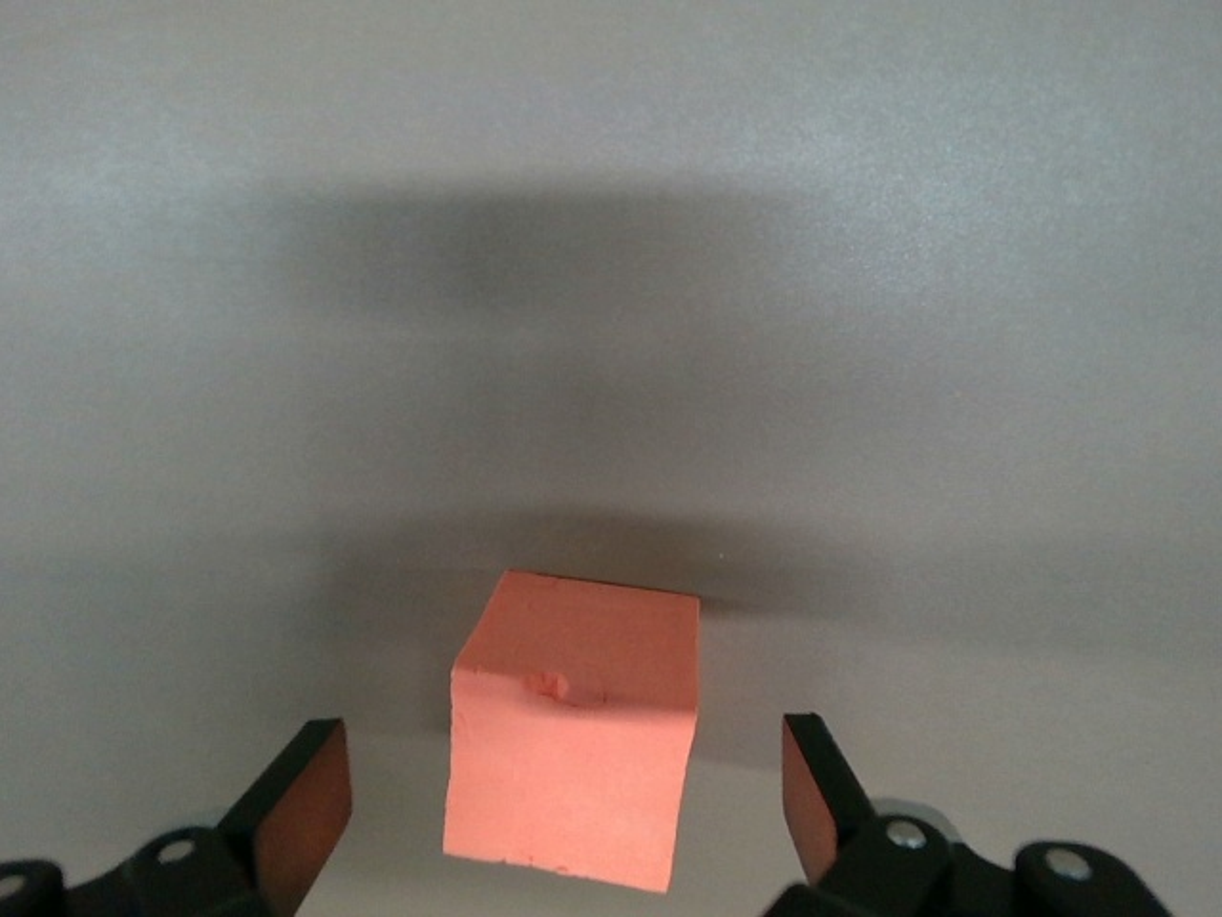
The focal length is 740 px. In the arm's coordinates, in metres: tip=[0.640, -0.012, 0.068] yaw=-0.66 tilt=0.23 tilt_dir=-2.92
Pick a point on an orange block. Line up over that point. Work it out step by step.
Orange block: pixel (575, 686)
Going straight down, the gripper lands at: (591, 652)
Offset right in the picture ≈ -0.003 m
Offset up in the picture ≈ -0.003 m
Picture right, in the arm's axes = (cos(yaw), sin(yaw)) = (cos(-0.66), sin(-0.66)) = (0.790, -0.613)
Picture up, in the arm's axes = (-sin(yaw), cos(yaw)) = (0.613, 0.790)
Move = offset right · picture right + offset up · picture up = -0.003 · (0.790, -0.613) + (-0.003) · (0.613, 0.790) = (-0.004, -0.001) m
New position = tip + move = (0.640, -0.012) + (-0.004, -0.001) = (0.636, -0.013) m
Length of the move = √((-0.004)² + (-0.001)²) = 0.004 m
Lined up to begin with (within 0.02 m)? 0.004 < 0.02, so yes
